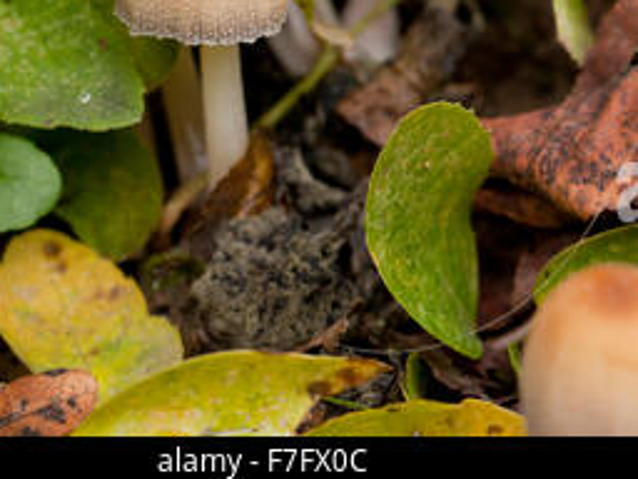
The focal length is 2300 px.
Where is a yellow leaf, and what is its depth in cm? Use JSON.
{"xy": [228, 395], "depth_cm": 27.7}
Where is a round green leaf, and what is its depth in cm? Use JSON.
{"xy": [432, 220], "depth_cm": 30.8}
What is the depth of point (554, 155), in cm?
31.5
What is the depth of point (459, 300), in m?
0.31
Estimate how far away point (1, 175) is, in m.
0.31
